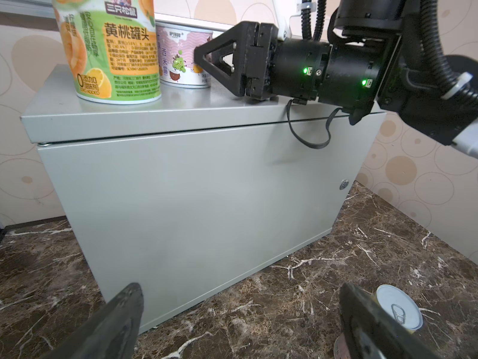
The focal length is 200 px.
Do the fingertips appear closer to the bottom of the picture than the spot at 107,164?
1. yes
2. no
1. yes
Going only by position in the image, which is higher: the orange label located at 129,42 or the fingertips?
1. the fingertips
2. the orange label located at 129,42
2. the orange label located at 129,42
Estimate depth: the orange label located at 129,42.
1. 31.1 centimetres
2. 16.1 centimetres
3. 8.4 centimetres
2. 16.1 centimetres
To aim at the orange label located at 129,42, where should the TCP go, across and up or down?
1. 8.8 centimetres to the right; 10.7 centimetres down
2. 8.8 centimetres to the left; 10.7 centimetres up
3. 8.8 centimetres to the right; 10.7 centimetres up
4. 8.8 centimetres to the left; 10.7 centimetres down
2. 8.8 centimetres to the left; 10.7 centimetres up
